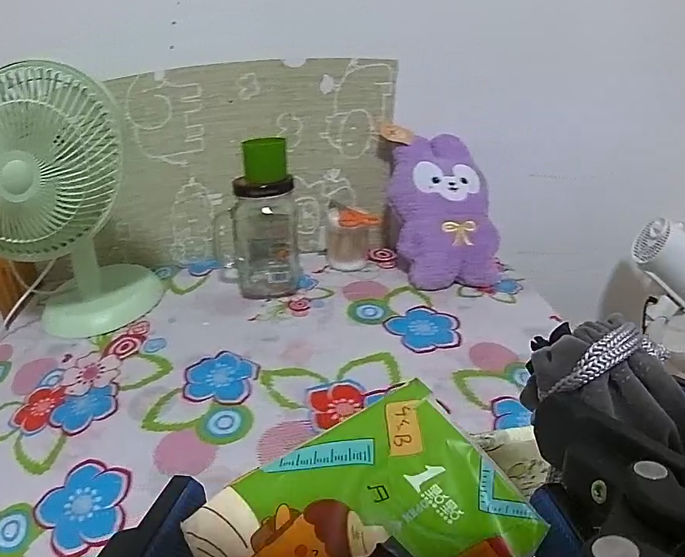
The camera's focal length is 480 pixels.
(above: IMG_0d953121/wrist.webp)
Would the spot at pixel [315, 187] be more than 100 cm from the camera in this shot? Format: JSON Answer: {"result": false}
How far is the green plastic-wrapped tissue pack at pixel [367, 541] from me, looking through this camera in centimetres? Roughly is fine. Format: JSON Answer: {"result_cm": 9}
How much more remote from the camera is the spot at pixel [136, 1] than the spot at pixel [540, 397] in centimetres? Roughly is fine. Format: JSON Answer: {"result_cm": 40}
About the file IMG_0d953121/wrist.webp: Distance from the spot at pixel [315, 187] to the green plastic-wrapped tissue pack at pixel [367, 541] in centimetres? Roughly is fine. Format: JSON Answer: {"result_cm": 62}
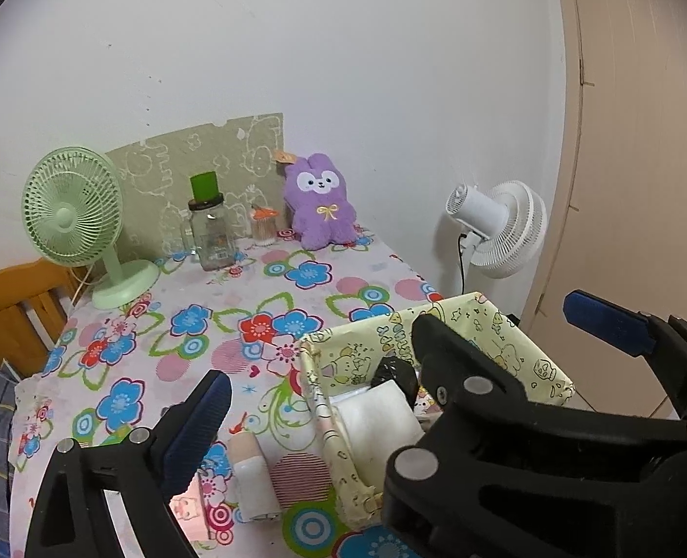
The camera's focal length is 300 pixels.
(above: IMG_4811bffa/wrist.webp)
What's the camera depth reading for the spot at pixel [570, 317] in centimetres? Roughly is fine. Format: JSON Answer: {"result_cm": 13}
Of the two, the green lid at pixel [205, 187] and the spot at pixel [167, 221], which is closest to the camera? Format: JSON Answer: {"result": "green lid at pixel [205, 187]"}
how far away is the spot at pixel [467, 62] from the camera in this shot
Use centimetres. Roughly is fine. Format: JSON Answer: {"result_cm": 65}
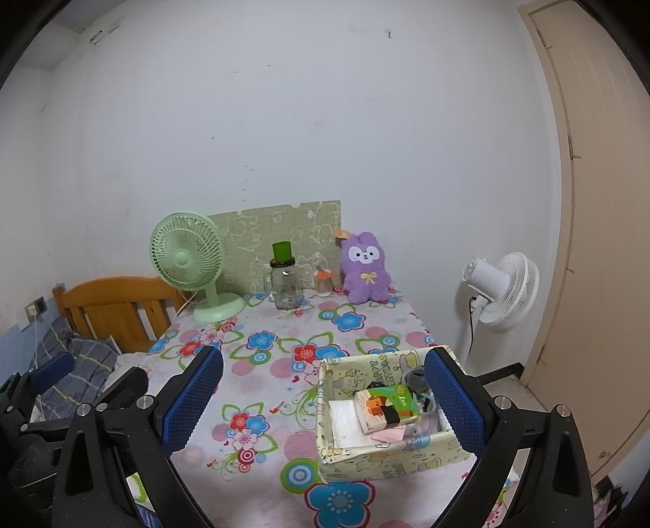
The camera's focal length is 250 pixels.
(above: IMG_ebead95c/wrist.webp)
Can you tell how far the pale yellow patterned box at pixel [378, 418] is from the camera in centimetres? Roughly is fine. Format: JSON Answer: {"result_cm": 25}
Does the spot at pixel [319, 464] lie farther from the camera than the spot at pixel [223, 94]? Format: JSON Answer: {"result": false}
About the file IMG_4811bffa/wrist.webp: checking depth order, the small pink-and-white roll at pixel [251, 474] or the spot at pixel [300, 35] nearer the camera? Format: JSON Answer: {"result": "small pink-and-white roll at pixel [251, 474]"}
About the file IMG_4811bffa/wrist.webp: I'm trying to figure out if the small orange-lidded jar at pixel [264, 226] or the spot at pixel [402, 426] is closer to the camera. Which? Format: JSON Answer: {"result": "spot at pixel [402, 426]"}
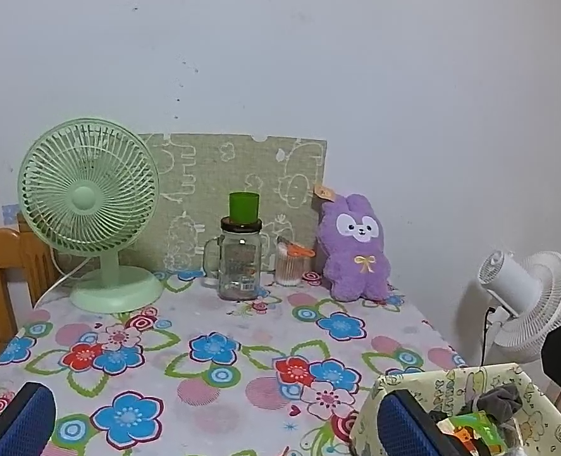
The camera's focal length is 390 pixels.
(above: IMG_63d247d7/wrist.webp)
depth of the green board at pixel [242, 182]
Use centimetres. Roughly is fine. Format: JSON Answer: {"result_cm": 78}
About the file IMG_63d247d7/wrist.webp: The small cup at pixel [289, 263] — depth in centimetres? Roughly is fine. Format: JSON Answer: {"result_cm": 76}
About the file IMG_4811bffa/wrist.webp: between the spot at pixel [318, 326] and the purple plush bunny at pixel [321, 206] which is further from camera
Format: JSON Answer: {"result": "purple plush bunny at pixel [321, 206]"}
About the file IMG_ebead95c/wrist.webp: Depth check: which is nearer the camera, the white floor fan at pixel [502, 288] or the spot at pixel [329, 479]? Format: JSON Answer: {"result": "spot at pixel [329, 479]"}
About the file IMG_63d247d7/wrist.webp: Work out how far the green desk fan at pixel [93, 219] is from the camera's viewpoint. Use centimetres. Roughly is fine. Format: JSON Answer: {"result_cm": 51}
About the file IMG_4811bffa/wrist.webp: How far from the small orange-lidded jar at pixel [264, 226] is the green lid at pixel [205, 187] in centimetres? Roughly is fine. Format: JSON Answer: {"result_cm": 16}
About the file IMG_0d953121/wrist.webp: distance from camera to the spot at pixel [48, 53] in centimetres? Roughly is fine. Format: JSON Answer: {"result_cm": 52}
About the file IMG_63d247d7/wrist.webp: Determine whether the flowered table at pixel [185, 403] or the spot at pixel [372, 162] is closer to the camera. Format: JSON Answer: {"result": "flowered table at pixel [185, 403]"}
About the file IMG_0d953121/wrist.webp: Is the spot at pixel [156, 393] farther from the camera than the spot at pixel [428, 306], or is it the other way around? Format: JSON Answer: {"result": "spot at pixel [428, 306]"}
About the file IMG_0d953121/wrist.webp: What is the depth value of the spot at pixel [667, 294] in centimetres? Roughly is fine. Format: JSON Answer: {"result_cm": 66}
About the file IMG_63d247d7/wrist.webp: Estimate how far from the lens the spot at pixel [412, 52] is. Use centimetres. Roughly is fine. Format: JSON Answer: {"result_cm": 77}
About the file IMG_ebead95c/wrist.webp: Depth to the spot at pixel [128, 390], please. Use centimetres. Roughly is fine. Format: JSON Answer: {"result_cm": 10}
